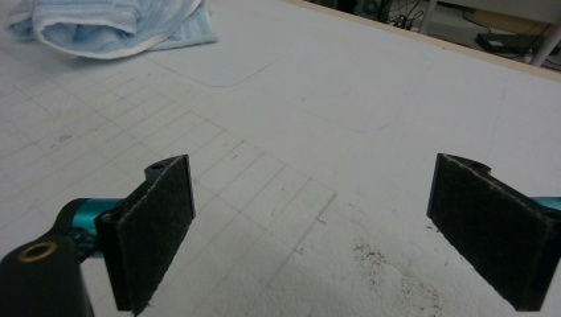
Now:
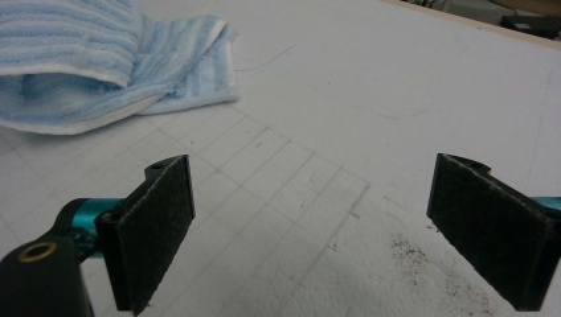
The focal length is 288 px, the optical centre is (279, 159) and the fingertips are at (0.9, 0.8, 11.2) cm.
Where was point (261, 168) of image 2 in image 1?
[236, 179]
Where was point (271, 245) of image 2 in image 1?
[243, 250]
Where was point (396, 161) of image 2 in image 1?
[362, 171]
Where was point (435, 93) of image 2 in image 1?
[401, 108]
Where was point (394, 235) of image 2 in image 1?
[357, 239]
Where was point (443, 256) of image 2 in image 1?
[400, 258]
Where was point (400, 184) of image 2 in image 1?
[364, 192]
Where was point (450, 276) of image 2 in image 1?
[405, 276]
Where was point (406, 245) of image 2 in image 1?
[367, 248]
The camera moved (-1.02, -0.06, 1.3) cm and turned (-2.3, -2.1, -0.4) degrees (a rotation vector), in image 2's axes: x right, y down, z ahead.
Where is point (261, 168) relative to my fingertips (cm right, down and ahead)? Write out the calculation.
In image 1: (236, 179)
Lens distortion: small
Corrected for the turn = (236, 179) rotated by (2.3, 2.1, 0.4) degrees = (247, 167)
Disparity in x = 247 − 261 = -14 px
Pixels from centre = 247 − 279 = -32 px
Depth = (focal length × move right − pixels from centre × move ahead) ÷ disparity = (288 × (-1.02) − (-32) × 1.3) ÷ (-14) = (-293.76 − (-41.6)) ÷ (-14) = -252.16 ÷ (-14) = 18.0 cm
Right of the camera = (x − centre x) × depth ÷ focal length = (261 − 279) × 18.0 ÷ 288 = -1.1 cm
Down from the camera = (y − centre y) × depth ÷ focal length = (168 − 159) × 18.0 ÷ 288 = 0.6 cm
From the fingertips = (right, down, depth) − fingertips = (-1.1, 0.6, 18.0) − (0.9, 0.8, 11.2) = (-2.0, -0.2, 6.8) cm
If I closed now, would that point be between the fingertips? no
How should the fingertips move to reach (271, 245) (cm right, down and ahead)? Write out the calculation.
In image 1: (243, 250)
Lens distortion: small
Corrected for the turn = (243, 250) rotated by (2.3, 2.1, 0.4) degrees = (253, 237)
Disparity in x = 253 − 271 = -18 px
Pixels from centre = 253 − 279 = -26 px
Depth = (focal length × move right − pixels from centre × move ahead) ÷ disparity = (288 × (-1.02) − (-26) × 1.3) ÷ (-18) = (-293.76 − (-33.8)) ÷ (-18) = -259.96 ÷ (-18) = 14.4 cm
Right of the camera = (x − centre x) × depth ÷ focal length = (271 − 279) × 14.4 ÷ 288 = -0.4 cm
Down from the camera = (y − centre y) × depth ÷ focal length = (245 − 159) × 14.4 ÷ 288 = 4.3 cm
From the fingertips = (right, down, depth) − fingertips = (-0.4, 4.3, 14.4) − (0.9, 0.8, 11.2) = (-1.3, 3.5, 3.2) cm
If I closed now, would that point be between the fingertips? no
